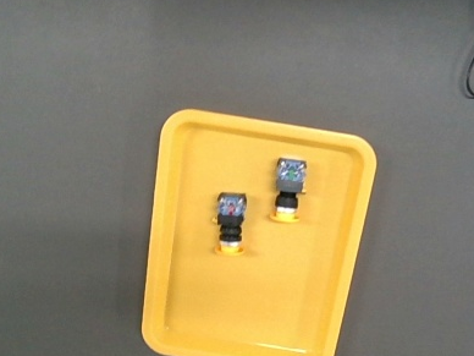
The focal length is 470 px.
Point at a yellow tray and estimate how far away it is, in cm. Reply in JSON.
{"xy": [262, 310], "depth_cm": 66.4}
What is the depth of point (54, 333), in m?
0.694
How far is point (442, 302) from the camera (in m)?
0.648
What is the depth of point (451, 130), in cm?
58.8
